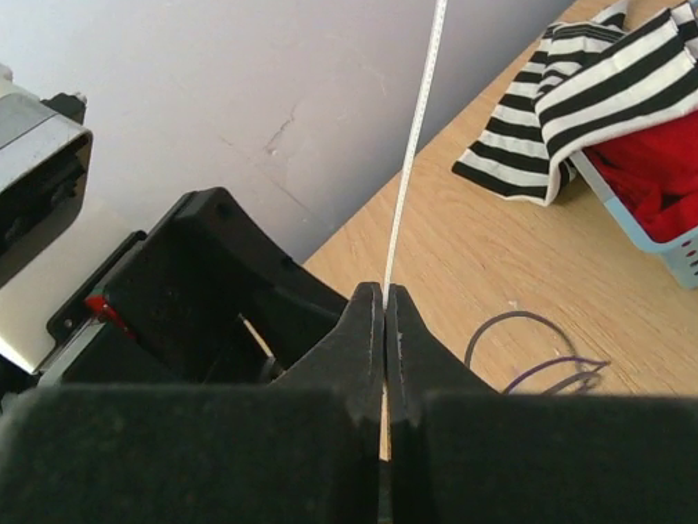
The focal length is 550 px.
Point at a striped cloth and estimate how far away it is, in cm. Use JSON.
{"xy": [596, 83], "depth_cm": 48.9}
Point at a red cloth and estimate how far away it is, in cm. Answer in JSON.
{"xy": [679, 172], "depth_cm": 45.0}
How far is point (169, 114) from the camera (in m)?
0.637
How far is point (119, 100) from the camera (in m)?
0.608
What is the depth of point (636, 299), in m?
0.448
